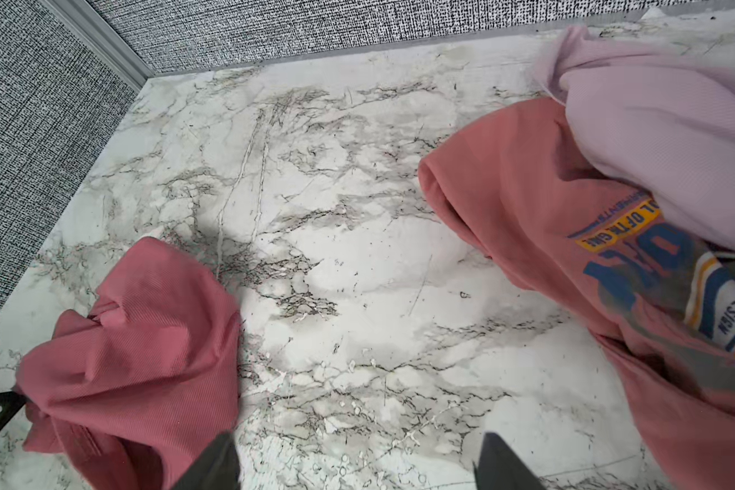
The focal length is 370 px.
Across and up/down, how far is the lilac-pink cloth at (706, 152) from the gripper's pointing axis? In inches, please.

Aligning the claw with the lilac-pink cloth at (706, 152) in the gripper frame takes 6 inches to the right and 2 inches up.

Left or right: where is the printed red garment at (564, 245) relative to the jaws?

Right!

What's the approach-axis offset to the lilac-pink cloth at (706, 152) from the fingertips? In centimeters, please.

10 centimeters along the approach axis.

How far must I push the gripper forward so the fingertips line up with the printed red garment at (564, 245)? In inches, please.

The printed red garment at (564, 245): 5 inches.

